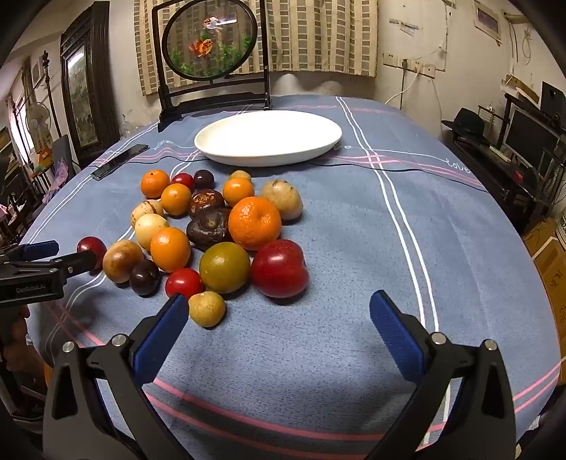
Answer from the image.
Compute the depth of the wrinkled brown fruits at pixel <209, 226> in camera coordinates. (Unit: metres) 0.191
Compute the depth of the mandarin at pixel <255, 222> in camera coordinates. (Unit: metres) 0.171
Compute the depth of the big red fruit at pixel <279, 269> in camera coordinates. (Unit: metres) 0.138
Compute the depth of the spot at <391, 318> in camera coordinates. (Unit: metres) 0.081
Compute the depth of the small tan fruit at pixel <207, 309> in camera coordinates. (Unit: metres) 0.132
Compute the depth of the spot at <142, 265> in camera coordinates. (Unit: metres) 0.159
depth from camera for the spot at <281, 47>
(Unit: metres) 0.859
